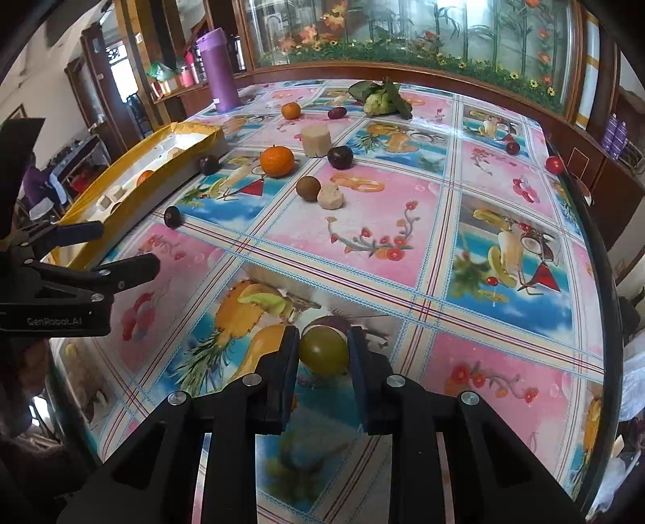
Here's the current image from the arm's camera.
the surface at (477, 359) further than 210 mm from cam
Answer:
No.
the surface at (259, 350) further than 200 mm from cam
Answer:
No.
the surface at (320, 213) further than 500 mm from cam
Answer:
No.
the surface at (283, 464) further than 47 mm from cam
Answer:
Yes.
the surface at (316, 57) further than 600 mm from cam
Answer:
Yes.
the surface at (172, 98) further than 900 mm from cam
Answer:
Yes.
How far does the surface at (481, 171) lie from the point of view of this shot? Give it in millimeters.
Answer:
Roughly 229 mm.
What's the spatial distance between the surface at (477, 359) and the surface at (172, 98)? Give it in millimeters.
Answer:
Around 2451 mm, point to point.
